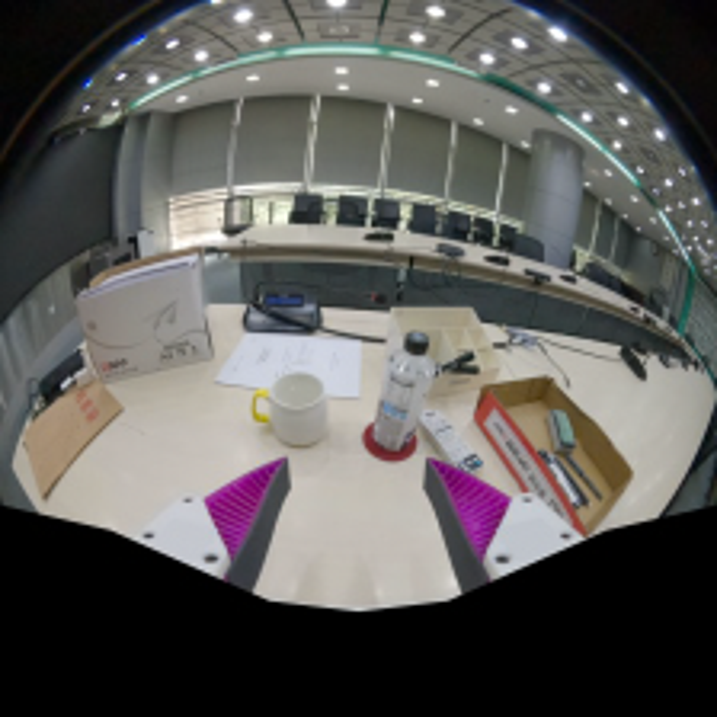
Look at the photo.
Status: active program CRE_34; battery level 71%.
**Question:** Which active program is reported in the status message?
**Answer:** The active program reported is CRE_34.

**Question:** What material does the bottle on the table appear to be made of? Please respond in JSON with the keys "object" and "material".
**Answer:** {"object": "bottle", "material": "clear plastic"}

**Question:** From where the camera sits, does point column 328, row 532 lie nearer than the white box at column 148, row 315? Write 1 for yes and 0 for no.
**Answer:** 1

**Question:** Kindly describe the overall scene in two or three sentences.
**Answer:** A pale tabletop holds a cup, a bottle, boxes, paper and a dark electronic device, with two purple-lined gripper fingers in the foreground. Behind it, a long curved conference table is accompanied by a row of dark chairs. Covered windows and a ceiling with many small lights complete the room.

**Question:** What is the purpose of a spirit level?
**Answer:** A spirit level is used to check whether a surface is horizontal or vertical.

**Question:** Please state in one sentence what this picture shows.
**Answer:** The picture shows a fisheye view of a table in a conference room, with assorted objects in front of a two-fingered gripper.

